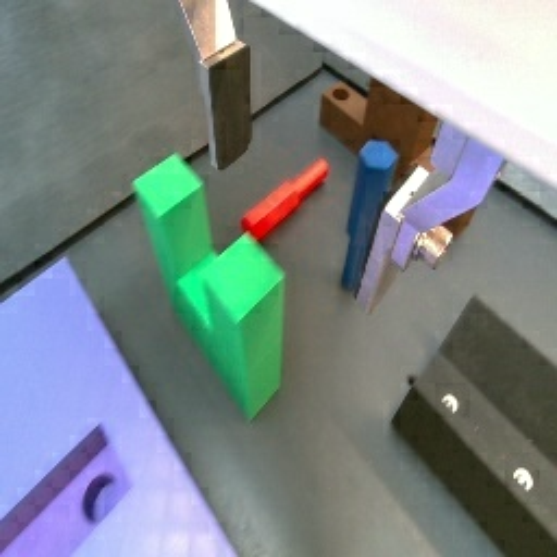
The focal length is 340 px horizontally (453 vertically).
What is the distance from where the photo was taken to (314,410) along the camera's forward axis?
241 mm

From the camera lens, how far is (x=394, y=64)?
70 millimetres

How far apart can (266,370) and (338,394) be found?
64 mm

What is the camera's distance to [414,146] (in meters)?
0.308

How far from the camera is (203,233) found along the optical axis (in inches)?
8.74

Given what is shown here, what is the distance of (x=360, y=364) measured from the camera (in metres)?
0.257

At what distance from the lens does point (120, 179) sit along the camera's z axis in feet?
1.069

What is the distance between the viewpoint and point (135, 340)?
266 millimetres

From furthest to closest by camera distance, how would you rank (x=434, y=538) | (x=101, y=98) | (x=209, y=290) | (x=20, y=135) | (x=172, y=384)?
(x=101, y=98) > (x=20, y=135) > (x=172, y=384) > (x=434, y=538) > (x=209, y=290)

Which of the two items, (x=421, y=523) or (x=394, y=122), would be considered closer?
(x=421, y=523)

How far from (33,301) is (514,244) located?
39.0cm

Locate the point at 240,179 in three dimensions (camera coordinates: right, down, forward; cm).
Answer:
(-3.3, -7.9, 35.3)

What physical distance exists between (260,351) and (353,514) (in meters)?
0.099

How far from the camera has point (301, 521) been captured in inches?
8.20

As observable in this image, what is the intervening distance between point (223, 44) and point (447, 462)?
8.21 inches

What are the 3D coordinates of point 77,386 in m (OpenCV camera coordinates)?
(-0.110, 0.045, 0.192)

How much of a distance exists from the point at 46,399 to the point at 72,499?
43mm

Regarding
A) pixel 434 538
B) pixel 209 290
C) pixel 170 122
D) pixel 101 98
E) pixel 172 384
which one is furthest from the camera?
pixel 170 122

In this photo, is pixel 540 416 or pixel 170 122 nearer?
pixel 540 416

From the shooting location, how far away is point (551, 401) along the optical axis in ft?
0.711

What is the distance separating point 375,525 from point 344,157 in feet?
0.880

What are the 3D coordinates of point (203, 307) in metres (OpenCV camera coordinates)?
(-0.043, 0.013, 0.216)
